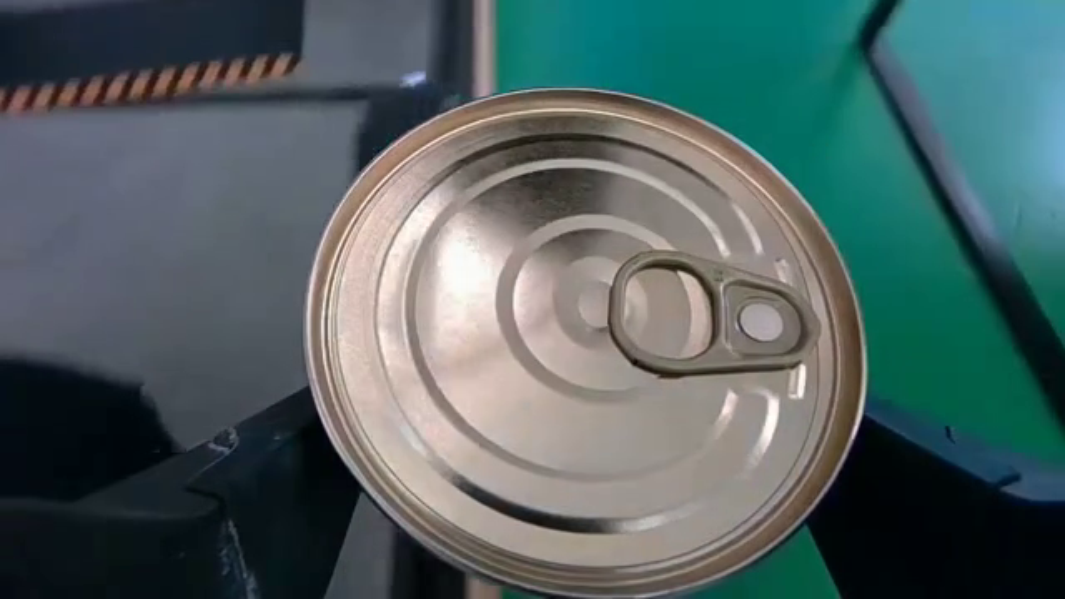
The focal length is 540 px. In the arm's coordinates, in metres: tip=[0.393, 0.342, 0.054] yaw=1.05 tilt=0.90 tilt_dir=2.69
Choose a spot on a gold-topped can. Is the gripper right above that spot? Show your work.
Gold-topped can: pixel (586, 340)
Where the gripper would land: (583, 392)
Gap right in the picture ≈ 0.000 m
Gap up in the picture ≈ -0.002 m
Picture right, in the arm's axes = (cos(yaw), sin(yaw)) = (cos(1.05), sin(1.05)) = (0.498, 0.867)
Picture up, in the arm's axes = (-sin(yaw), cos(yaw)) = (-0.867, 0.498)
Move = gap right × picture right + gap up × picture up = 0.000 × (0.498, 0.867) + (-0.002) × (-0.867, 0.498) = (0.002, -0.001) m
New position = tip + move = (0.393, 0.342) + (0.002, -0.001) = (0.395, 0.341) m
Length of the move = √(0.002² + (-0.001)²) = 0.002 m
Lined up (within 0.02 m)? 0.002 < 0.02, so yes
